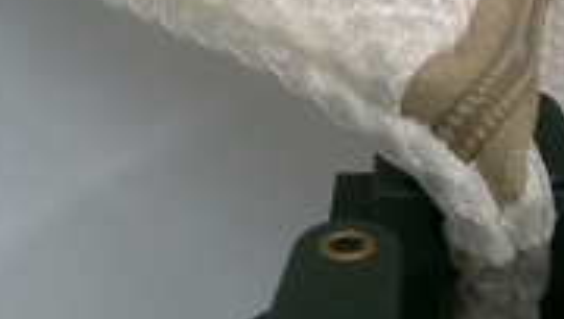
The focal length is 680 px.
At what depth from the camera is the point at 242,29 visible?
0.260 ft

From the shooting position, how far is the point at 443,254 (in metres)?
0.076

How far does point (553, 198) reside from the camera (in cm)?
7.2

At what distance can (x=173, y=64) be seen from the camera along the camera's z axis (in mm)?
146

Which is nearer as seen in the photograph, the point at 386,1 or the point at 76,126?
the point at 386,1

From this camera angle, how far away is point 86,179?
13.2 cm

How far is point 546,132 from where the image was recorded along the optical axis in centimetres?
8.5

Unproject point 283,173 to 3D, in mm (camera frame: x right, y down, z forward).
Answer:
(1, 3, 139)

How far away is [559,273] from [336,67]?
34 millimetres

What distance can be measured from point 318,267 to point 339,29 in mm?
27

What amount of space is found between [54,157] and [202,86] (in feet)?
0.103

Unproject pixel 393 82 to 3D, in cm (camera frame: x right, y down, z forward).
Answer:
(1.2, -0.8, 7.4)

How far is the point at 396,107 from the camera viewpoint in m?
0.074

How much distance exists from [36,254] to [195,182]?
0.096ft

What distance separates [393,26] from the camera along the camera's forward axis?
0.076m

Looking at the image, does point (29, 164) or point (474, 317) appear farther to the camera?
point (29, 164)

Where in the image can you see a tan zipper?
[499,89]
